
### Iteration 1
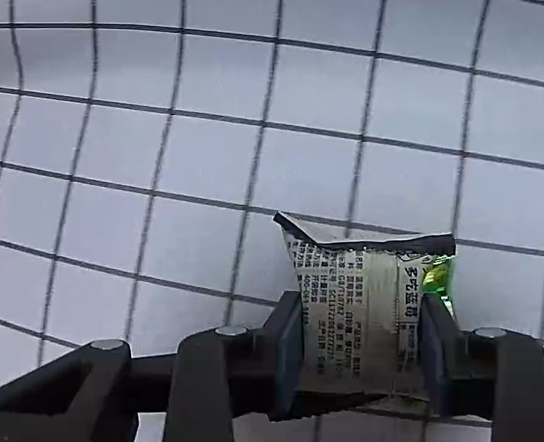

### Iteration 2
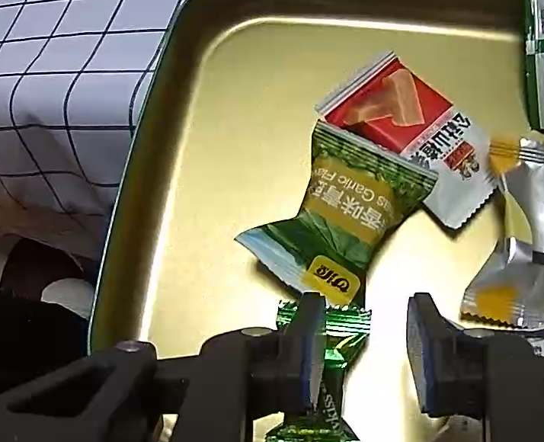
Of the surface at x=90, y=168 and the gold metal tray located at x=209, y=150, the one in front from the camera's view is the gold metal tray located at x=209, y=150.
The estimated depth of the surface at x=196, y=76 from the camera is 260 mm.
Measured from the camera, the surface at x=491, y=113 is 236 mm away.
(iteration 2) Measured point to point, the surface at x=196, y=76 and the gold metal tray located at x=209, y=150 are 40 mm apart.
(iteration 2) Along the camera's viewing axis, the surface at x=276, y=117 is 249 mm out.
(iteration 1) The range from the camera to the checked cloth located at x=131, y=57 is 239 mm.
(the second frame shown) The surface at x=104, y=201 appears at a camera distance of 319 mm.
